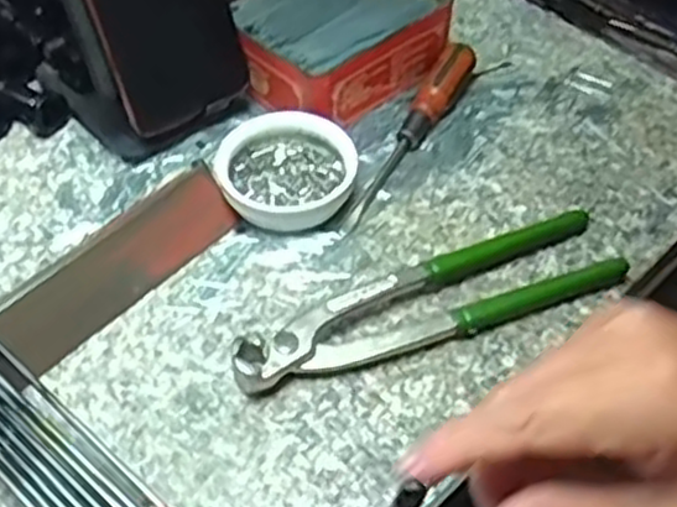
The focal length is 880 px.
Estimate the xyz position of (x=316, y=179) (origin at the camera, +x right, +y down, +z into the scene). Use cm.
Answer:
(-1.2, -4.0, 47.4)

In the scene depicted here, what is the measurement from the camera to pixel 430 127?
1.693ft

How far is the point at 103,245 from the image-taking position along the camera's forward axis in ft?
1.419

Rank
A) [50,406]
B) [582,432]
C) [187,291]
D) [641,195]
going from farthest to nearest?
[641,195], [187,291], [50,406], [582,432]

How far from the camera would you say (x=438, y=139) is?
0.514 metres

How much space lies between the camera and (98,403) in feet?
1.300

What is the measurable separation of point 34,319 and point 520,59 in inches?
13.54

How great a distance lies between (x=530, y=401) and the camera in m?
0.248

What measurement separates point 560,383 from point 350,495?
150 millimetres

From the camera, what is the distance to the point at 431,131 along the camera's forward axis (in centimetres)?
51.9

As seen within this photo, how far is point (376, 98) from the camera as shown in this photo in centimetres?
53.5

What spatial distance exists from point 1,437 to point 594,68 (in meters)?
0.419

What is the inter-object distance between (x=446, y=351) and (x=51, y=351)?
186mm

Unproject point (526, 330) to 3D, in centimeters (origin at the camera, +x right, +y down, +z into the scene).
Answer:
(9.1, 3.8, 42.9)

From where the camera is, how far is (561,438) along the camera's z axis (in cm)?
24.3

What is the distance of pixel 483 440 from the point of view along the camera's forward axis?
250 mm

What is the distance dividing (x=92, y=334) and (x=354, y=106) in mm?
201

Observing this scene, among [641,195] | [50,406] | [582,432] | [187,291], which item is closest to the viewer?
[582,432]

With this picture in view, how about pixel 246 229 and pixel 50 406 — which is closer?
pixel 50 406

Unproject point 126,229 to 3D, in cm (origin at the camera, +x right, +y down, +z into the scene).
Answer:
(-10.6, -1.2, 43.9)

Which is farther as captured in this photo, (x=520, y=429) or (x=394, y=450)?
(x=394, y=450)

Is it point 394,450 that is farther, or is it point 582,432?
point 394,450

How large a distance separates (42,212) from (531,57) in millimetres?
322
